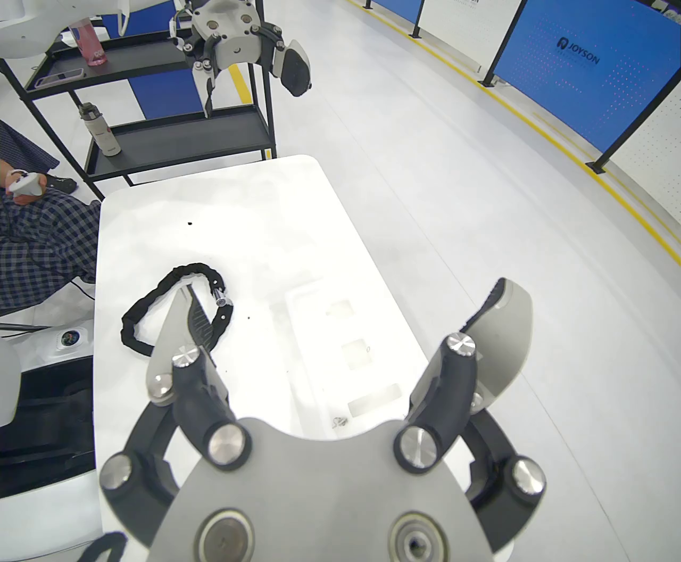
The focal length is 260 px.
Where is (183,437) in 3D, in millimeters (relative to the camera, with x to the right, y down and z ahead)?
(-244, 276, 409)

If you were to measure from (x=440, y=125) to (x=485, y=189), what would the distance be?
0.816 m

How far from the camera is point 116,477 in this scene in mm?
63

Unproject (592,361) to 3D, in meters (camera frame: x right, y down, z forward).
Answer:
(1.299, 0.440, 1.139)

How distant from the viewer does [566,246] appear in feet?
4.973

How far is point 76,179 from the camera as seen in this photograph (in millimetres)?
1527

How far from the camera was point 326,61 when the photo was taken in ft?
8.787

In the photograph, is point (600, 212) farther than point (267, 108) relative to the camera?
Yes

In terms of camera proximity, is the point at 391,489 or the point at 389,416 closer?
the point at 391,489

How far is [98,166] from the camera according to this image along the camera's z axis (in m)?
1.019

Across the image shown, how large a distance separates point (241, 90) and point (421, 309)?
2432mm

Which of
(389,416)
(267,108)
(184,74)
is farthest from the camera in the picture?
(184,74)

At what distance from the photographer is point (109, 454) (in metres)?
0.385

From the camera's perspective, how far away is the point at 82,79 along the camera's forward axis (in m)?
0.755

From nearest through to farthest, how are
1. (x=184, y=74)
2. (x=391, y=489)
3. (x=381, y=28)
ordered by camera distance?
(x=391, y=489), (x=184, y=74), (x=381, y=28)

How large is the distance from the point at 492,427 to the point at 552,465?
1383 millimetres

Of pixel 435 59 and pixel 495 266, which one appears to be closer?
pixel 495 266

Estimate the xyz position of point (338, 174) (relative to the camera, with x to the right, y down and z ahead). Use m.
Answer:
(0.053, -0.660, 1.705)

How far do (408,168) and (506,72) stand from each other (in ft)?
6.761

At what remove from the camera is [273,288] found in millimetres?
554

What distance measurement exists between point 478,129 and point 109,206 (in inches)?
105.54

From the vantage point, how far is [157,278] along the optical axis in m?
0.545

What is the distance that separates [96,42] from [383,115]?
1.943 m
